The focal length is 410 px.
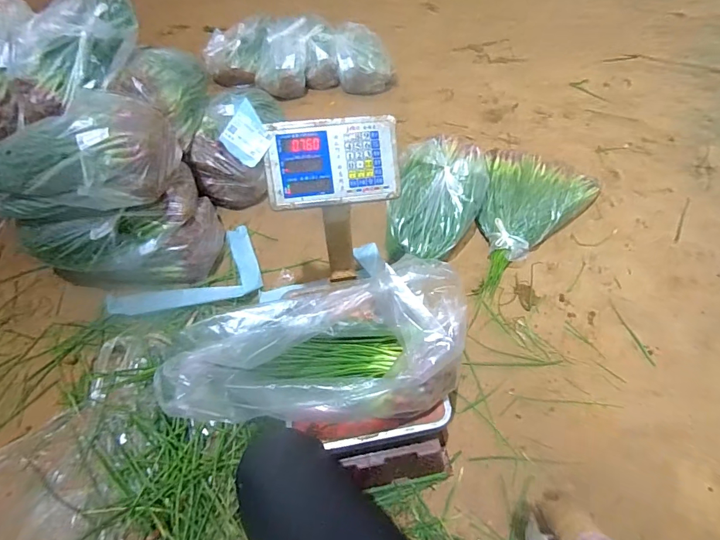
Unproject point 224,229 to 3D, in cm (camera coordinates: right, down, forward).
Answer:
(-42.4, -12.8, 129.8)

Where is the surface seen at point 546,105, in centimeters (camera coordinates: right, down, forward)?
(76.6, -67.2, 161.7)

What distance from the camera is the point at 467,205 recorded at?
3.771 ft

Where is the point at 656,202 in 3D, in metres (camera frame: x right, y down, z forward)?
(0.979, -0.223, 1.284)

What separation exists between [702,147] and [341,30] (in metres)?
1.492

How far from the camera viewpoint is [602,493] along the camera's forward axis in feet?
2.727

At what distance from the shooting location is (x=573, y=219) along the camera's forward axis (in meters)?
1.270

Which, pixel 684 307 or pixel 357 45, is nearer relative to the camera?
pixel 684 307

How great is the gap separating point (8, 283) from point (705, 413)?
1.835 metres

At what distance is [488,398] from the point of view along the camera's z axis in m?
0.968

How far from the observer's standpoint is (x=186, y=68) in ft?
3.864

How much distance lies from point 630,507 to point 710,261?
31.15 inches

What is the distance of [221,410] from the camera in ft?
1.847

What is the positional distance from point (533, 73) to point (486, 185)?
35.77 inches

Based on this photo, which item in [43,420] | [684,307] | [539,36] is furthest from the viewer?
[539,36]

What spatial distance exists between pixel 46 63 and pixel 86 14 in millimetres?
157

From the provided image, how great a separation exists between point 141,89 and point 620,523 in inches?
59.89

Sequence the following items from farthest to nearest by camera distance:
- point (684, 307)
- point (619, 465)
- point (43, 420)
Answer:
point (684, 307) → point (43, 420) → point (619, 465)

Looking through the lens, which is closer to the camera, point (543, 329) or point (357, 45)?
point (543, 329)

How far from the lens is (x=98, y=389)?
100.1cm

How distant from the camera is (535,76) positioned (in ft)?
5.736

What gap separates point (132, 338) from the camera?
1.056 metres

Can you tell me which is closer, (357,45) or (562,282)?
(562,282)
